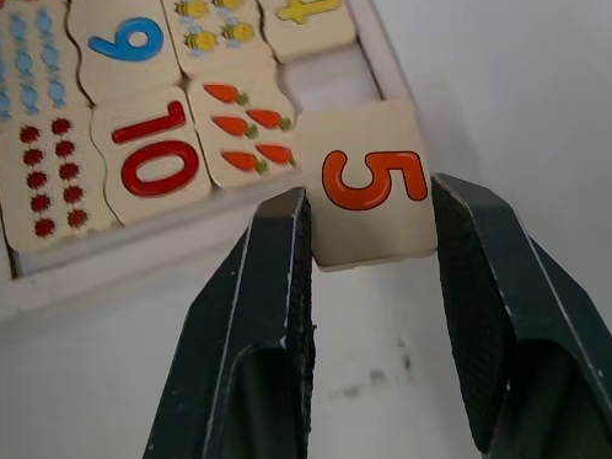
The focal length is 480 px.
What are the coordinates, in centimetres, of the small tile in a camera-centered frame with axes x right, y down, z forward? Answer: (-2.3, -1.4, 14.4)
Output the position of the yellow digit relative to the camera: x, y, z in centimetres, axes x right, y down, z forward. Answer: (0.0, -5.4, 15.7)
